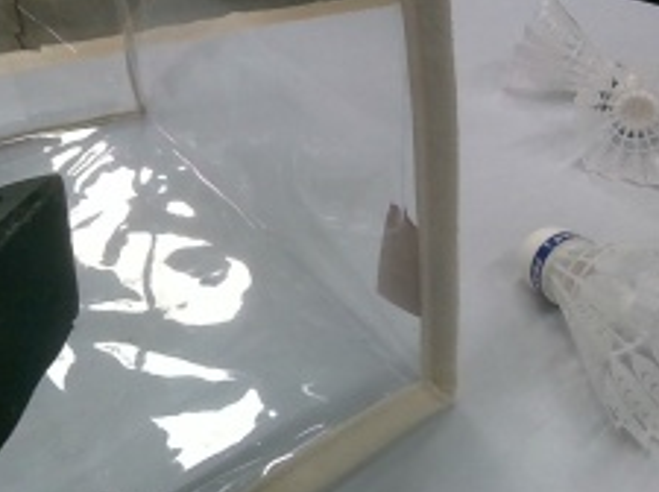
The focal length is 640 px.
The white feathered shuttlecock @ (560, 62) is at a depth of 386 millimeters.
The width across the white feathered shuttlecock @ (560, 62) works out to 45 millimeters.
